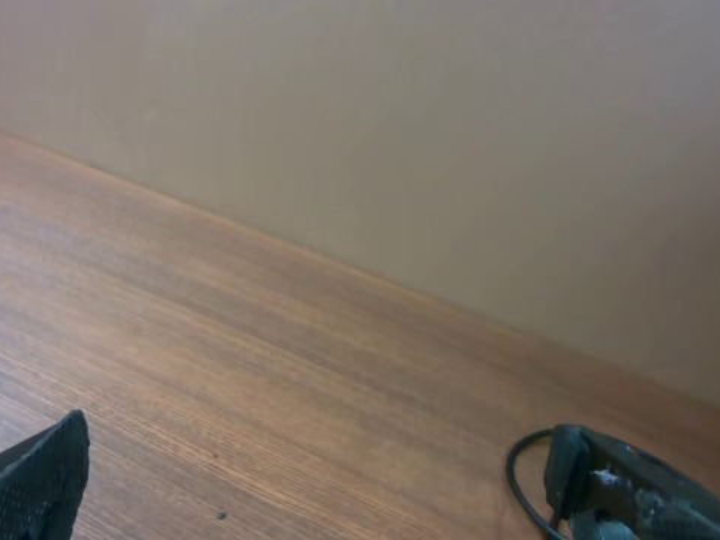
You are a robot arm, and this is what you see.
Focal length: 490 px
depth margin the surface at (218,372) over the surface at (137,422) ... 6.8 centimeters
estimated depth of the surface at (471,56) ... 53.9 centimeters
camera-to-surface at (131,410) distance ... 32.0 centimeters
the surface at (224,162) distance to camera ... 63.7 centimeters
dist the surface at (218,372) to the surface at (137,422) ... 7.9 centimeters
